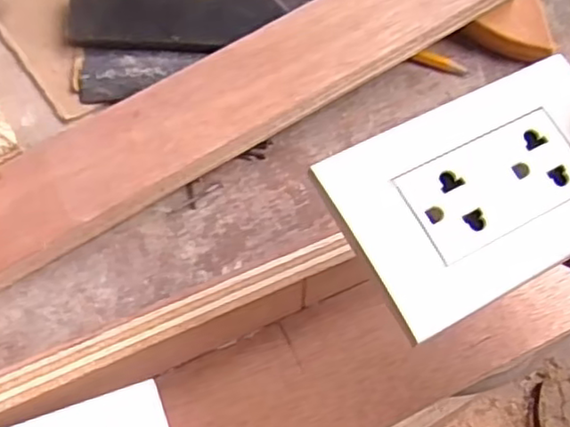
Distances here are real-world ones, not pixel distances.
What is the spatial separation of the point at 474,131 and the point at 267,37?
0.195m

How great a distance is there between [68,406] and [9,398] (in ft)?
0.079

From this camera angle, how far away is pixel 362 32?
40.8 centimetres

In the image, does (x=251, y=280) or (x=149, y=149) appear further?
(x=149, y=149)

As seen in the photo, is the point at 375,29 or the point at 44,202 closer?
the point at 44,202

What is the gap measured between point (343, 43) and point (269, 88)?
2.10 inches

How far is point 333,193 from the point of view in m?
0.227

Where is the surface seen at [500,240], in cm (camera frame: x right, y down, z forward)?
(7.5, 1.0, 22.7)

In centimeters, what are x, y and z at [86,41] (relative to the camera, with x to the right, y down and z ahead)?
(-12.4, -10.6, 44.2)

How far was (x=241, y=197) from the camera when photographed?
40.0 centimetres

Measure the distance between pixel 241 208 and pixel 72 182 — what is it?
0.094 m

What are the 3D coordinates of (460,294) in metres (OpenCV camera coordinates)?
(0.059, 0.027, 0.217)

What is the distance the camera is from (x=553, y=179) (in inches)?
9.37

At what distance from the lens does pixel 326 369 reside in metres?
0.328

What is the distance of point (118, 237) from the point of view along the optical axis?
1.247 ft

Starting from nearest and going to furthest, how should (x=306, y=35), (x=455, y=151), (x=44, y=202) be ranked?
(x=455, y=151) < (x=44, y=202) < (x=306, y=35)

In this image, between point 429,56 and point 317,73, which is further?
point 429,56

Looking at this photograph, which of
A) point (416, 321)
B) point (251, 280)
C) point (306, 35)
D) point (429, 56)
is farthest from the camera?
point (429, 56)

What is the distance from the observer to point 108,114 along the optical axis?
386 mm

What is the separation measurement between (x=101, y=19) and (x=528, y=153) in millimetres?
303

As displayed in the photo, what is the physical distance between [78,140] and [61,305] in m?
0.091

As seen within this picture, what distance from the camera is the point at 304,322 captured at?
1.113 feet

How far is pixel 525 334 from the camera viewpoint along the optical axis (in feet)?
1.088
